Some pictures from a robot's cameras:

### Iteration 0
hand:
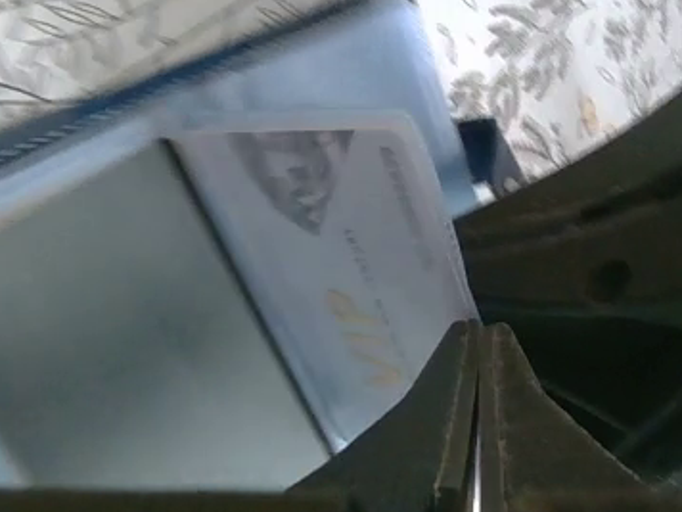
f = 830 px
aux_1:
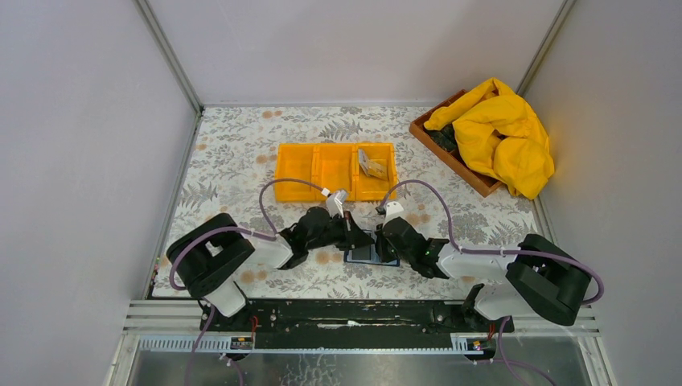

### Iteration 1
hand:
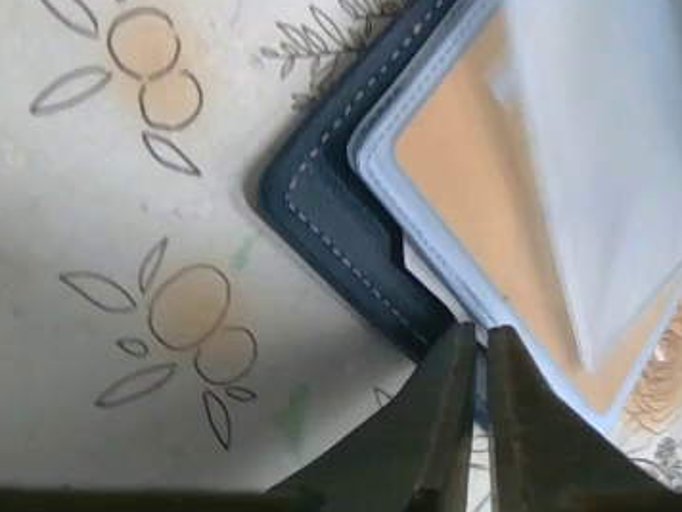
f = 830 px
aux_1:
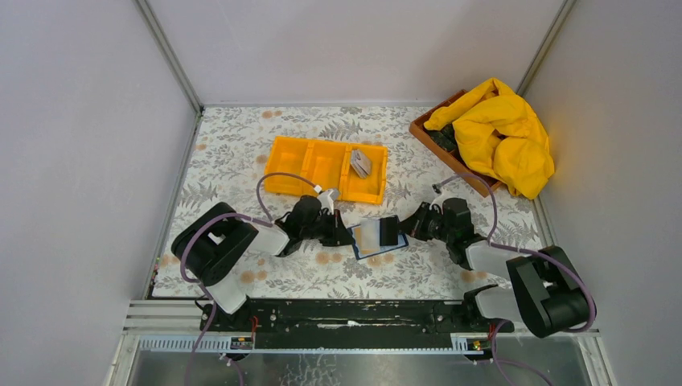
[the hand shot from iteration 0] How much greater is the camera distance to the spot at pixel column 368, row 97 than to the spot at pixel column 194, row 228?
Approx. 3.3 cm.

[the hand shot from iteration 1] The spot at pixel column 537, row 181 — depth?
Approx. 15.0 cm.

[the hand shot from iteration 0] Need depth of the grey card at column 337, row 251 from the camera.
Approx. 16.3 cm.

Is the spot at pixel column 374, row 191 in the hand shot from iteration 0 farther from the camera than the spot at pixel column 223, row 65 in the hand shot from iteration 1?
Yep.

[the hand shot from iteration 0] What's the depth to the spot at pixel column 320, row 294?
Approx. 17.4 cm.

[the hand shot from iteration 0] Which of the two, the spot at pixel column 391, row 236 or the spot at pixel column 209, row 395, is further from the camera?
The spot at pixel column 209, row 395.

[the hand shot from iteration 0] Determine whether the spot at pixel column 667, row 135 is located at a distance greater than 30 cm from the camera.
Nope.

